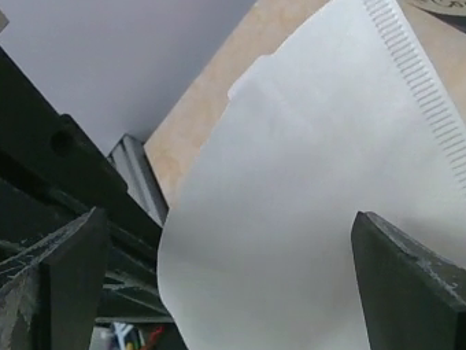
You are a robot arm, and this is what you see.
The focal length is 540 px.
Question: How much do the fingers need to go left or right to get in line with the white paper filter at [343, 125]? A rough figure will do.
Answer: 31 millimetres to the right

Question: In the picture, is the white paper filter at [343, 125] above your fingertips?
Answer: yes

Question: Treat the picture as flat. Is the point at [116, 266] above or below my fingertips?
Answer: below

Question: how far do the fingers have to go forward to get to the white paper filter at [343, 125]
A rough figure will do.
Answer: 19 millimetres

